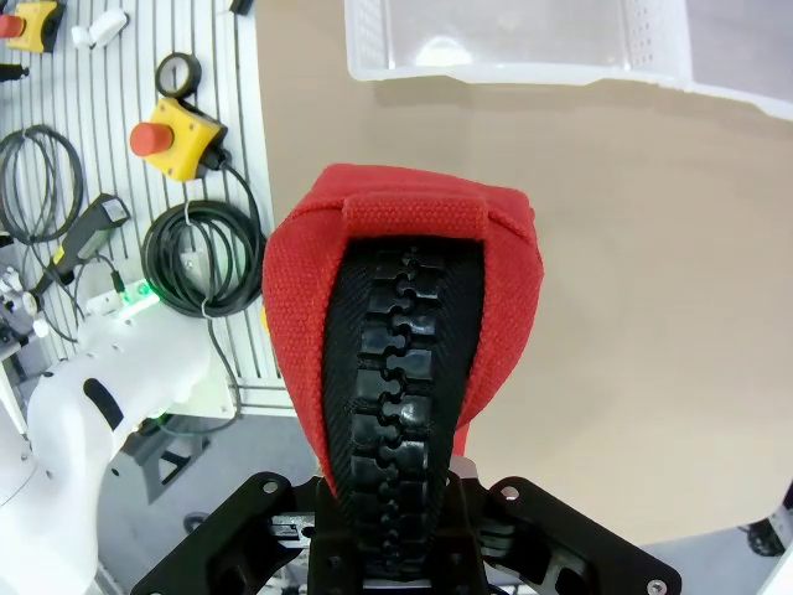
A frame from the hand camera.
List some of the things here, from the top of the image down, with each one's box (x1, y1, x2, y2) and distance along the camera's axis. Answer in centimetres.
1. white plastic part: [346, 0, 793, 119], 25.5 cm
2. white plastic part: [72, 9, 129, 48], 40.9 cm
3. coiled black cable: [141, 162, 265, 435], 51.1 cm
4. white plastic part: [84, 253, 235, 419], 59.1 cm
5. white plastic part: [0, 267, 24, 294], 57.7 cm
6. white plastic part: [21, 291, 40, 317], 58.7 cm
7. white plastic part: [0, 304, 212, 595], 46.2 cm
8. white plastic part: [32, 315, 50, 338], 59.7 cm

